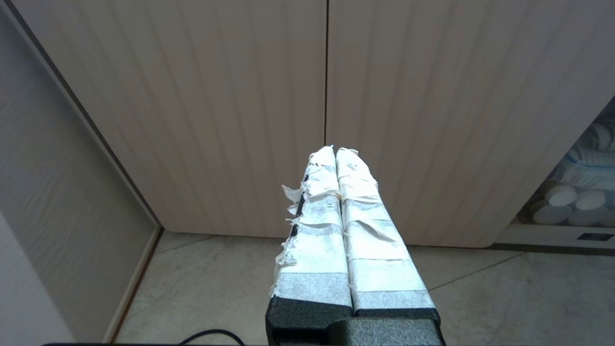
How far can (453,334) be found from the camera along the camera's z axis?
73.7 centimetres

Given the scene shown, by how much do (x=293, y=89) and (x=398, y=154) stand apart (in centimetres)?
23.1

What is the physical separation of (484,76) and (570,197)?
0.49 m

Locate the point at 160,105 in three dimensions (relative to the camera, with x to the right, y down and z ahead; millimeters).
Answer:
(-251, -114, 557)

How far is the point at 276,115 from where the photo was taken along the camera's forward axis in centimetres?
55.5

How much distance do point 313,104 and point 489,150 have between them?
324 millimetres

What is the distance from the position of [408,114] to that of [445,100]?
0.190 ft

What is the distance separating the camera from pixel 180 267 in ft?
2.86

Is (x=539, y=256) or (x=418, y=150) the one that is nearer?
(x=418, y=150)

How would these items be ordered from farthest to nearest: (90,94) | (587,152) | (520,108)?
(587,152) → (90,94) → (520,108)

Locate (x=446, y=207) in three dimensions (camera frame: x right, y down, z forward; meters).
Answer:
(0.304, 0.077, 0.712)

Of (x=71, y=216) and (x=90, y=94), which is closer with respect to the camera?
(x=90, y=94)

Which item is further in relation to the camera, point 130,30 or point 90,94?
point 90,94

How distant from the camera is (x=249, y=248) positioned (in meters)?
0.90

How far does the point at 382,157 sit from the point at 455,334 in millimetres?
468

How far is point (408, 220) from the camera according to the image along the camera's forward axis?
0.76 m

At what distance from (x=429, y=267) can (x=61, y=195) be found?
2.766ft

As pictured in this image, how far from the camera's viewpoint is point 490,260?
33.72 inches

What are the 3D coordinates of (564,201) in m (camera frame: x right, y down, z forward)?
(0.603, 0.068, 0.755)

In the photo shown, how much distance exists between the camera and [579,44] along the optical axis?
423 mm

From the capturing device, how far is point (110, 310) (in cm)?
74.0

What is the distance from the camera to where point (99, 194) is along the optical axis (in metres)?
0.70

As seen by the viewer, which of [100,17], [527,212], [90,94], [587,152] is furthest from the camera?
[527,212]
